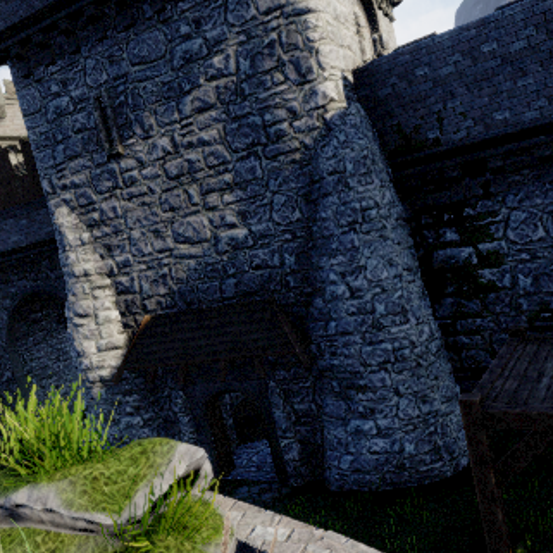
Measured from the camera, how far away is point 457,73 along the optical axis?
42.5ft

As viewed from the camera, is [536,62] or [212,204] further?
[212,204]

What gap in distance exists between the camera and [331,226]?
13.3 metres

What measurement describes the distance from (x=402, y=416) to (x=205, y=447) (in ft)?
21.1

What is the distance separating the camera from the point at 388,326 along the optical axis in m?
12.9

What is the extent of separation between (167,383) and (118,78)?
29.3 feet

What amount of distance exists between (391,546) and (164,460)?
26.9 ft

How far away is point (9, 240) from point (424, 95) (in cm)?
1687

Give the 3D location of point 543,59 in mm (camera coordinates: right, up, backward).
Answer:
(5537, 4527, -12041)

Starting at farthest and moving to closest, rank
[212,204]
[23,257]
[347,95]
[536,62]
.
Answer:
[23,257], [212,204], [347,95], [536,62]

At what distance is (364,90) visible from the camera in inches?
558

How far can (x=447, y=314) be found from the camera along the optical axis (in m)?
14.9

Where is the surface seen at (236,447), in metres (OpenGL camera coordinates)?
(-1.39, -5.79, -18.49)

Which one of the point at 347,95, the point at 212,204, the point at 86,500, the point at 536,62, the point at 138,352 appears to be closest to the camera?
the point at 86,500

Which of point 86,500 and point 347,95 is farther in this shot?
point 347,95

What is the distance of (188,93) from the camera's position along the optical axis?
14359 millimetres

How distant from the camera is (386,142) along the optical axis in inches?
558

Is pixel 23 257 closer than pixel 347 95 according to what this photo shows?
No

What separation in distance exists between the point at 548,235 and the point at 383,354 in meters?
4.68

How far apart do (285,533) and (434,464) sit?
9.50 meters

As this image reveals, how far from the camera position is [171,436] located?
1692 cm

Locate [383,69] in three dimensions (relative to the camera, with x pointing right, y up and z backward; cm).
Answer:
(257, 505, -1382)

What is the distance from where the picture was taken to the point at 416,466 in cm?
1301
